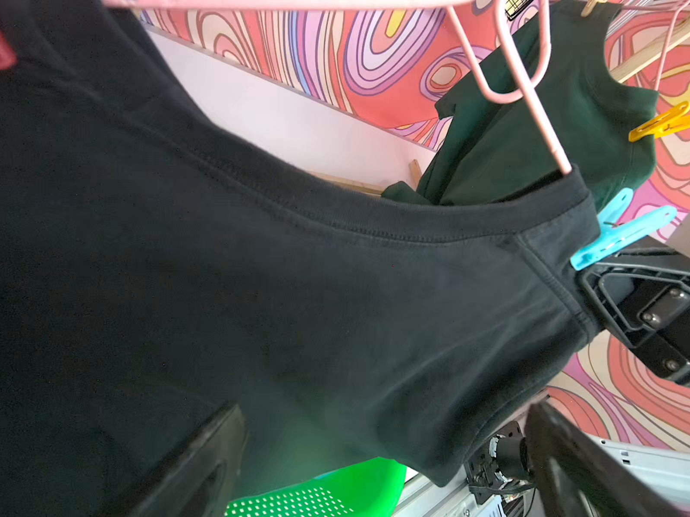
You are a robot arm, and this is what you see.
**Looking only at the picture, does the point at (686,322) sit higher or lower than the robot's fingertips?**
Higher

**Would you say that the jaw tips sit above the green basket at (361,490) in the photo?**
Yes

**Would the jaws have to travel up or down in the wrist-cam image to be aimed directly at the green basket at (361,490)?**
Down

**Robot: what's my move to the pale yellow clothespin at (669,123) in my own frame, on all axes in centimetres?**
Right: 28.8 centimetres, then up: 6.8 centimetres, then forward: 25.0 centimetres

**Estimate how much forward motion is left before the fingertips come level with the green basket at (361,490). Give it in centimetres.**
10.8 centimetres

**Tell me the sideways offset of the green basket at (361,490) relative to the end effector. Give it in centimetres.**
Left: 2.2 centimetres

